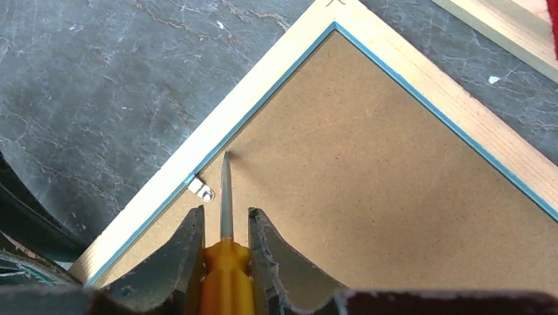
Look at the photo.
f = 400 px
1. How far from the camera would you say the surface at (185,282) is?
7.8 cm
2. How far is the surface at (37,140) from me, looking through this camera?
25.5 cm
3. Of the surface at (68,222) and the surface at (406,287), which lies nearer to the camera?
the surface at (406,287)
